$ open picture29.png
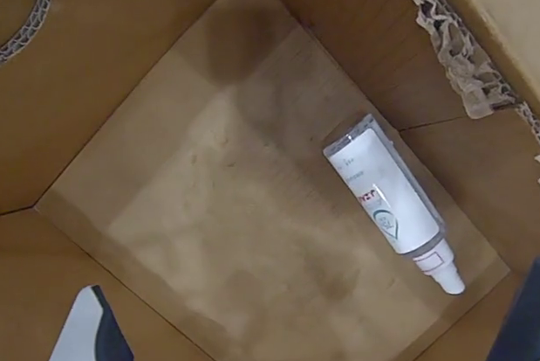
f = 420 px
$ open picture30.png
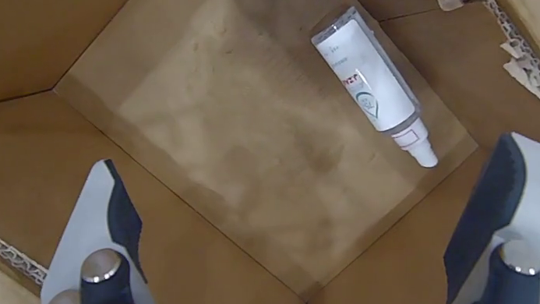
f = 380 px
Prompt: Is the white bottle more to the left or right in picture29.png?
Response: right

